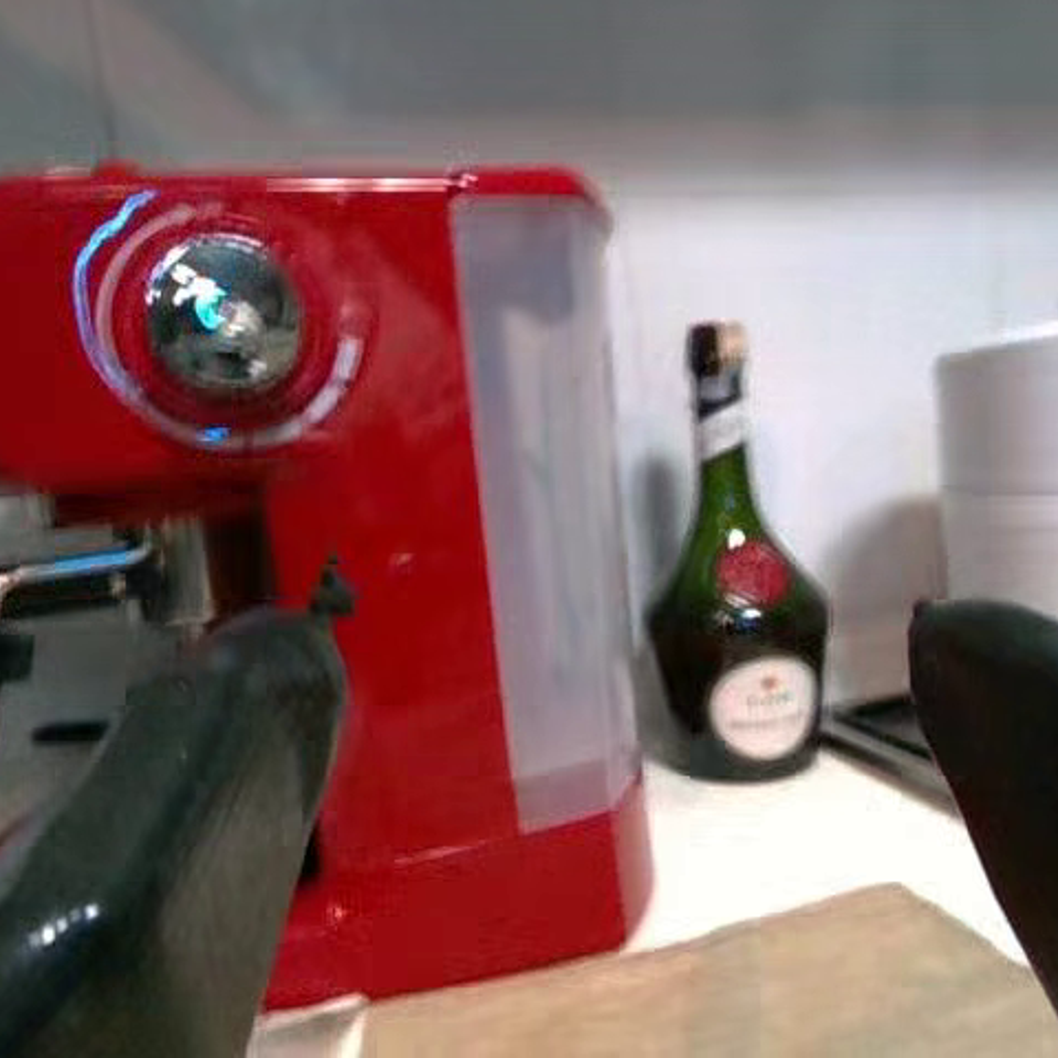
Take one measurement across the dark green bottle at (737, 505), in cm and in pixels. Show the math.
Real size ≈ 23.7 cm
Edges: (737, 325), (737, 779)
Size in the image = 779 - 325 = 454 px
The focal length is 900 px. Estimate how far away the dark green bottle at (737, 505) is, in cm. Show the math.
Depth = focal length × real size / size in the image = 900 × 23.7 / 454 = 47.0 cm
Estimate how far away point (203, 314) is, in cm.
26.5
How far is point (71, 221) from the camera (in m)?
0.257
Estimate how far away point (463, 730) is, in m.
0.307
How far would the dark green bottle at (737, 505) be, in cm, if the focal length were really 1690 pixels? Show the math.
Depth = focal length × real size / size in the image = 1690 × 23.7 / 454 = 88.2 cm
